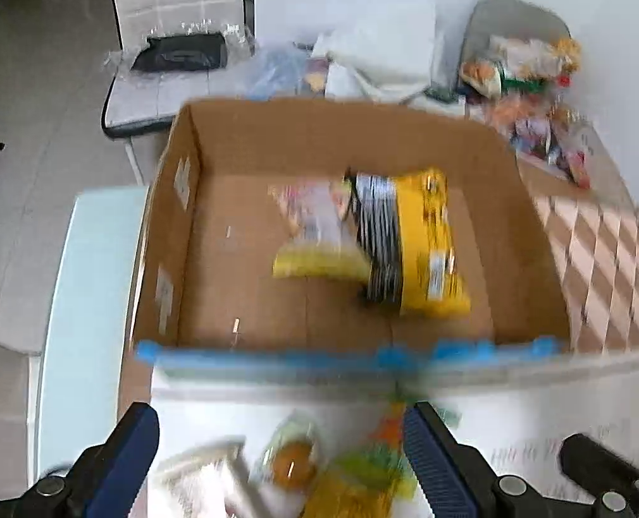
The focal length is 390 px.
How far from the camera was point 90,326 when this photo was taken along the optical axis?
348 mm

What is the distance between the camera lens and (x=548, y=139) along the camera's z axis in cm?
96.7

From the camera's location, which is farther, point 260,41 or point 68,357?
point 260,41

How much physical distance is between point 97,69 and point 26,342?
1.472 metres

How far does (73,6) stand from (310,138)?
3110 millimetres

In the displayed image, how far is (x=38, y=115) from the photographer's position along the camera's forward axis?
1.453 m

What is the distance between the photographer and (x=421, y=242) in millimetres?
378

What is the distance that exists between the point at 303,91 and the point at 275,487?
2.736 ft

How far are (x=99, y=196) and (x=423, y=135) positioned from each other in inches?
15.12

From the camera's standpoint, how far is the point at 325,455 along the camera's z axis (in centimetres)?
32.0

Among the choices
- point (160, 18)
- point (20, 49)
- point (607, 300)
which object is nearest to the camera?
point (607, 300)

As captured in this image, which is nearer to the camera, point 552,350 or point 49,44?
point 552,350

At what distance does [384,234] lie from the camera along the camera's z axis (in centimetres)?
38.6

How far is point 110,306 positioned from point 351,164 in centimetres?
30.7

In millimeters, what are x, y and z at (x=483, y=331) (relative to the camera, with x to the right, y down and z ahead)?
(178, 73, 387)

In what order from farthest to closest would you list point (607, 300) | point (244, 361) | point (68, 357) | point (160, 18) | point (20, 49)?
point (20, 49) > point (160, 18) > point (607, 300) > point (68, 357) > point (244, 361)

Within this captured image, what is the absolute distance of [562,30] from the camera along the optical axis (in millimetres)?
886

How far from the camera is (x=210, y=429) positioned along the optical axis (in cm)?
31.8

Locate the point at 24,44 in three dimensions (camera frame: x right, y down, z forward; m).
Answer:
(-1.956, -1.589, 1.815)

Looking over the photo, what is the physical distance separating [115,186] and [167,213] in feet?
3.793

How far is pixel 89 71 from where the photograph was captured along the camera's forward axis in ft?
5.355

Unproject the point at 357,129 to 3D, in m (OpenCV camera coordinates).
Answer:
(0.042, -0.137, 0.395)

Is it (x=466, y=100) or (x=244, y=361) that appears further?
(x=466, y=100)
